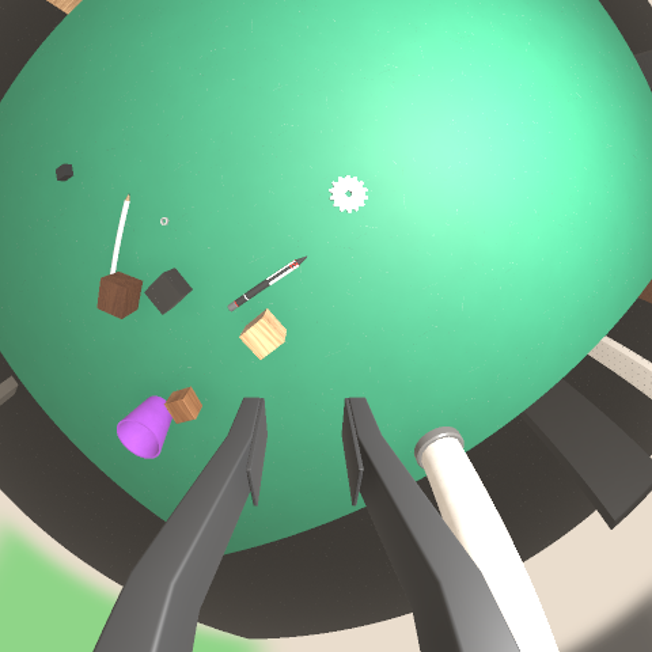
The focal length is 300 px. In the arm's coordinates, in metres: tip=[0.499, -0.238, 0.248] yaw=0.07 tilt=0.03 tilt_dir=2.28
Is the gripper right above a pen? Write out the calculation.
Pen: at (265, 283)
Spot straight below the gripper: (307, 287)
Gap right in the picture ≈ -0.052 m
Gap up in the picture ≈ 0.009 m
Picture right, in the arm's axes = (cos(yaw), sin(yaw)) = (cos(0.07), sin(0.07)) = (0.998, 0.070)
Picture up, in the arm's axes = (-sin(yaw), cos(yaw)) = (-0.070, 0.998)
Move = gap right × picture right + gap up × picture up = -0.052 × (0.998, 0.070) + 0.009 × (-0.070, 0.998) = (-0.053, 0.005) m
Target = tip + move = (0.499, -0.238) + (-0.053, 0.005) = (0.446, -0.233) m
Distance to move = √((-0.053)² + 0.005²) = 0.053 m
Lined up (within 0.02 m)? 0.053 ≥ 0.02, so no
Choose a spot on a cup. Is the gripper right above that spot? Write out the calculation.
Cup: at (139, 435)
Spot straight below the gripper: (307, 287)
Gap right in the picture ≈ -0.267 m
Gap up in the picture ≈ -0.219 m
Picture right, in the arm's axes = (cos(yaw), sin(yaw)) = (cos(0.07), sin(0.07)) = (0.998, 0.070)
Picture up, in the arm's axes = (-sin(yaw), cos(yaw)) = (-0.070, 0.998)
Move = gap right × picture right + gap up × picture up = -0.267 × (0.998, 0.070) + (-0.219) × (-0.070, 0.998) = (-0.251, -0.237) m
Target = tip + move = (0.499, -0.238) + (-0.251, -0.237) = (0.248, -0.475) m
Distance to move = √((-0.251)² + (-0.237)²) = 0.345 m
Lined up (within 0.02 m)? 0.345 ≥ 0.02, so no
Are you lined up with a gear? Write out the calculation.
Gear: at (351, 188)
Spot straight below the gripper: (307, 287)
Gap right in the picture ≈ 0.051 m
Gap up in the picture ≈ 0.124 m
Picture right, in the arm's axes = (cos(yaw), sin(yaw)) = (cos(0.07), sin(0.07)) = (0.998, 0.070)
Picture up, in the arm's axes = (-sin(yaw), cos(yaw)) = (-0.070, 0.998)
Move = gap right × picture right + gap up × picture up = 0.051 × (0.998, 0.070) + 0.124 × (-0.070, 0.998) = (0.042, 0.127) m
Target = tip + move = (0.499, -0.238) + (0.042, 0.127) = (0.541, -0.111) m
Distance to move = √(0.042² + 0.127²) = 0.134 m
Lined up (within 0.02 m)? 0.134 ≥ 0.02, so no
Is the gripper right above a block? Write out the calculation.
Block: at (264, 334)
Spot straight below the gripper: (307, 287)
Gap right in the picture ≈ -0.051 m
Gap up in the picture ≈ -0.048 m
Picture right, in the arm's axes = (cos(yaw), sin(yaw)) = (cos(0.07), sin(0.07)) = (0.998, 0.070)
Picture up, in the arm's axes = (-sin(yaw), cos(yaw)) = (-0.070, 0.998)
Move = gap right × picture right + gap up × picture up = -0.051 × (0.998, 0.070) + (-0.048) × (-0.070, 0.998) = (-0.048, -0.051) m
Target = tip + move = (0.499, -0.238) + (-0.048, -0.051) = (0.451, -0.289) m
Distance to move = √((-0.048)² + (-0.051)²) = 0.070 m
Lined up (within 0.02 m)? 0.070 ≥ 0.02, so no
